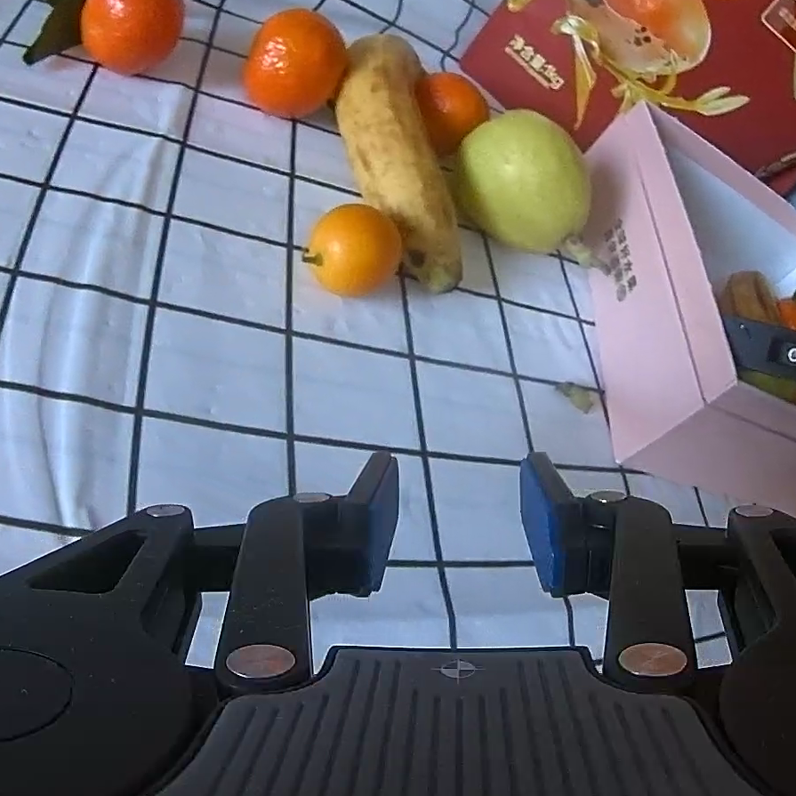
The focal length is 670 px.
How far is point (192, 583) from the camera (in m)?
0.09
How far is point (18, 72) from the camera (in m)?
0.21
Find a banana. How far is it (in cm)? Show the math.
Position in the image: (397, 171)
Endpoints: (353, 176), (435, 157)
Size in pixels = √((435 - 353)² + (176 - 157)²) = 84 px
Physical size ≈ 3.3 cm
Depth = focal length · physical size / size in pixels = 670 · 3.3 / 84 = 26.3 cm
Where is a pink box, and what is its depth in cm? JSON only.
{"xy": [678, 215], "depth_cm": 28.8}
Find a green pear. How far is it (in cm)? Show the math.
Position in the image: (520, 175)
Endpoints: (482, 125), (563, 242)
Size in pixels = √((563 - 482)² + (242 - 125)²) = 142 px
Physical size ≈ 6.3 cm
Depth = focal length · physical size / size in pixels = 670 · 6.3 / 142 = 29.7 cm
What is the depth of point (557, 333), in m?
0.30
